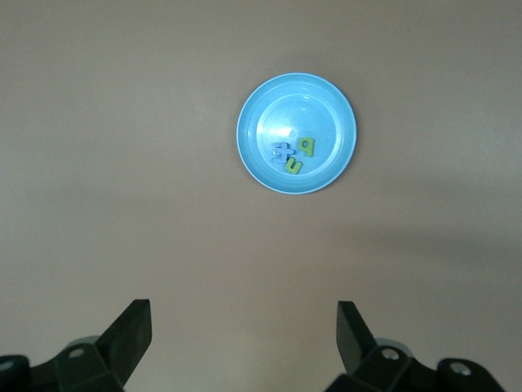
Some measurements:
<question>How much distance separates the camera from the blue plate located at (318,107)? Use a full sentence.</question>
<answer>The camera sees the blue plate located at (318,107) at a depth of 52.8 centimeters.</answer>
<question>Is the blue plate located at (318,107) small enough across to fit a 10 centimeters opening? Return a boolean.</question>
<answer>false</answer>
